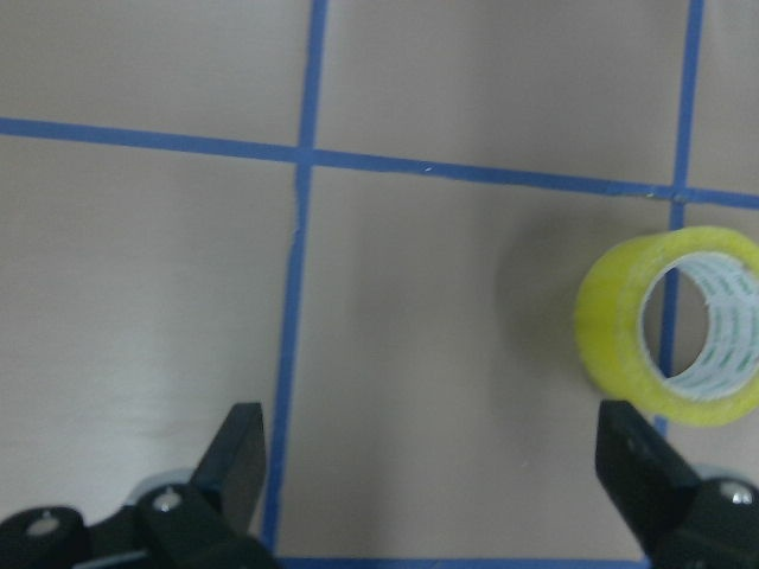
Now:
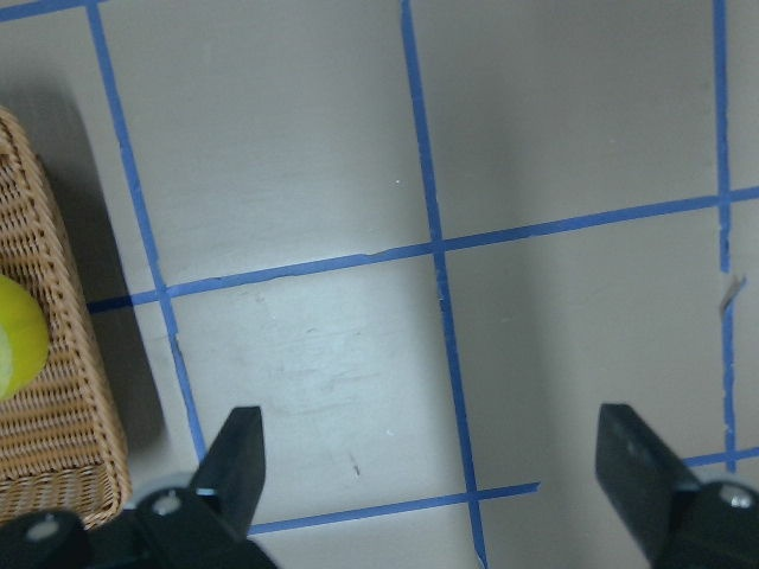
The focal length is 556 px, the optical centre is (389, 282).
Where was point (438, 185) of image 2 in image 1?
[296, 470]
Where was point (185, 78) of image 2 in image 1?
out of view
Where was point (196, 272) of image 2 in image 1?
out of view
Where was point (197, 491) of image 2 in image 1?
on the gripper
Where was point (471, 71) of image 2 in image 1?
[371, 333]
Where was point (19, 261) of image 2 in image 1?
out of view
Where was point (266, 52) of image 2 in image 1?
[104, 246]
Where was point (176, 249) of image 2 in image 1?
out of view
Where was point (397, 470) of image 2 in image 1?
out of view
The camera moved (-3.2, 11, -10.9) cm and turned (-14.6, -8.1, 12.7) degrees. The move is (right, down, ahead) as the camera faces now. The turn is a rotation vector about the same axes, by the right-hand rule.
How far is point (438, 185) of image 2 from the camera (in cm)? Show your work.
In image 1: (296, 470)
Lens distortion: small
Corrected for the turn = (296, 470) rotated by (14.6, 8.1, -12.7) degrees = (404, 328)
Shift in y = 328 - 185 = 143 px
Pixels from centre = 328 - 282 = 46 px
Depth = (focal length · move down - pixels from centre · move ahead) / shift = (556 · 11 - 46 · (-10.9)) / 143 = (6116 - (-501.4)) / 143 = 6617.4 / 143 = 46.3 cm
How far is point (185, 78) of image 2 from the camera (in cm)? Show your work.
In image 1: out of view, so can't triangulate
Depth by eye ≈ 44.6 cm
